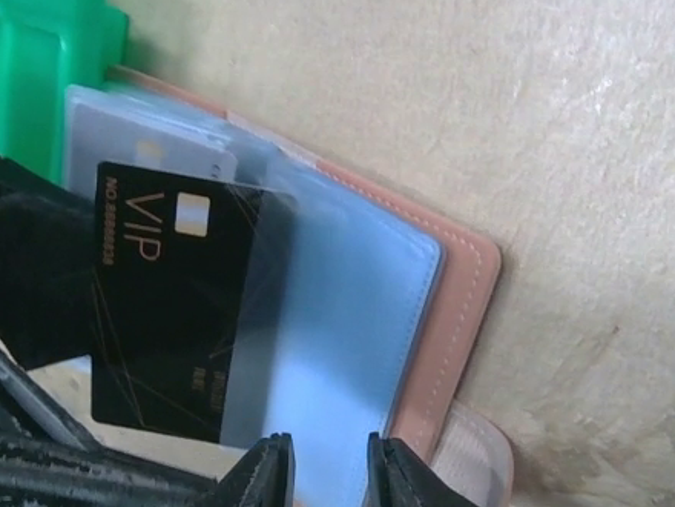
Can you confirm the jaws are lined up with the black credit card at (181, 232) to within 30 millimetres? Return a boolean.
Answer: False
Can you confirm the jaws are lined up with the green plastic bin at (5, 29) to within 50 millimetres? Return a boolean.
Answer: False
how far till the fingertips are even with the black credit card
Answer: 54 millimetres
How far does the arm still need to advance before the fingertips are even with the green plastic bin?
Answer: 114 millimetres
